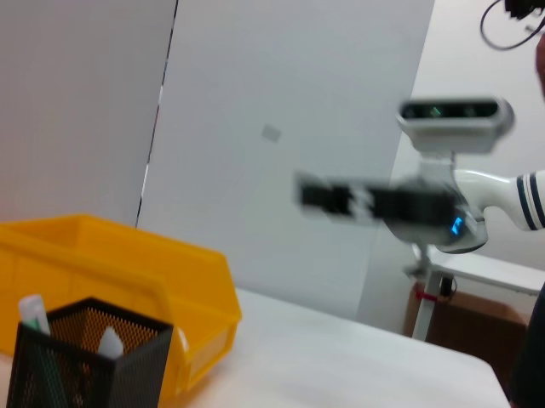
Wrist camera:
[request] Depth to the surface at (114, 371), please. Roughly is fine.
[reply] 30 cm
[request] What's the depth of the surface at (221, 29) in this frame? Roughly is fine.
[reply] 85 cm
[request] what depth is the holder seen at (85, 366) at
Roughly is fine.
[reply] 31 cm
[request] Could you estimate how far the surface at (15, 394) is from the camera? Roughly is fine.
[reply] 32 cm
[request] Need the camera-distance difference: the surface at (490, 21) minus the surface at (35, 285). Roughly is fine.
[reply] 207 cm
[request] Is the camera more than 200 cm away from the surface at (454, 30)? Reply YES or NO.
[reply] YES
[request] What depth would a depth sensor at the camera report for the surface at (100, 281)? Roughly is fine.
[reply] 45 cm
